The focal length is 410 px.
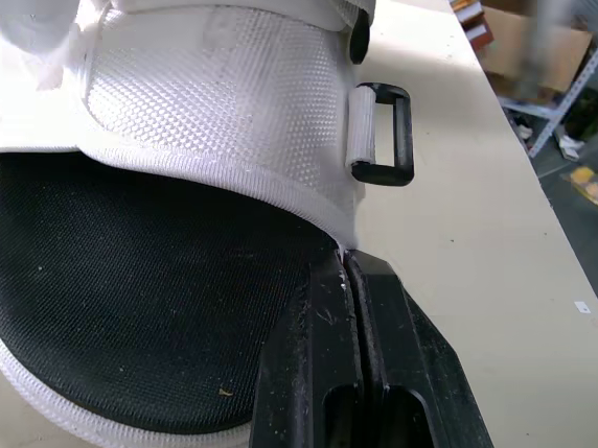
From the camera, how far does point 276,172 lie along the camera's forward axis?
3.22 inches

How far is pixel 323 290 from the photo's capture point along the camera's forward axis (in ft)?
0.23

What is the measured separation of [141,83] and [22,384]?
0.223ft

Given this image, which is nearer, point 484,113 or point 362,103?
point 362,103

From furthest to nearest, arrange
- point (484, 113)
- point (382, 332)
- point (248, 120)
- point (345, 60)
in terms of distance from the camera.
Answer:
point (484, 113), point (345, 60), point (248, 120), point (382, 332)

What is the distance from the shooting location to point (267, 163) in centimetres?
8.2

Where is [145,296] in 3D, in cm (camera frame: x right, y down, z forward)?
(-3.5, 1.7, 9.5)

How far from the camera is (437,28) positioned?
14.94 inches

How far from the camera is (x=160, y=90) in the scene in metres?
0.09

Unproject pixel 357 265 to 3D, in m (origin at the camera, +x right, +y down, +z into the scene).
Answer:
(0.011, 0.008, 0.076)

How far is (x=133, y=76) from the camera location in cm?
9.1

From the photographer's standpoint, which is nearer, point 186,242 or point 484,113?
point 186,242

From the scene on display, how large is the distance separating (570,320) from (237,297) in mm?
129

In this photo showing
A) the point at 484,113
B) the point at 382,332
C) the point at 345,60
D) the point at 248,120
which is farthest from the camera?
the point at 484,113

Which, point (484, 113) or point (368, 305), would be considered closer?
point (368, 305)

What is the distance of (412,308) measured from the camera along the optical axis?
0.227 feet

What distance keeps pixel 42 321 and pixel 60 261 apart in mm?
20

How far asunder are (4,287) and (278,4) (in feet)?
0.30

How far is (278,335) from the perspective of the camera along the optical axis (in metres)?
0.07

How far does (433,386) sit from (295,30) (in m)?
0.09

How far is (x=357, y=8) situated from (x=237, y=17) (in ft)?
0.11

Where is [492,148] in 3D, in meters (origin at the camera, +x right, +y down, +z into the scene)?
(0.111, -0.043, 0.234)

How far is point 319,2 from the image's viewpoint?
103mm
